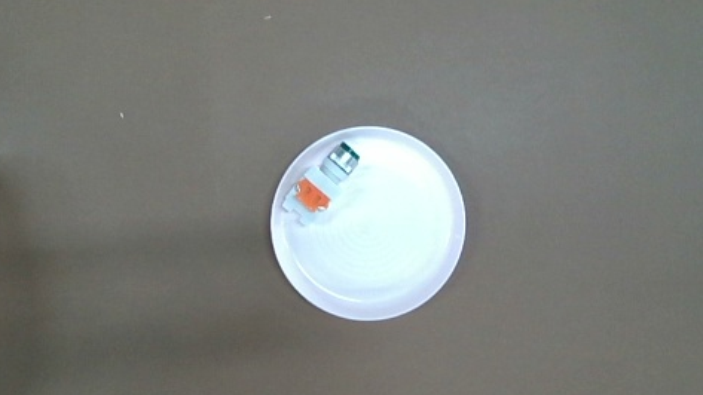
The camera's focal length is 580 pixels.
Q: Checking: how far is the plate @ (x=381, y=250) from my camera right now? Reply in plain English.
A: Close to 0.563 m.
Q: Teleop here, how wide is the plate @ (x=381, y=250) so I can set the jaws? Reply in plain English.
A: About 0.185 m.
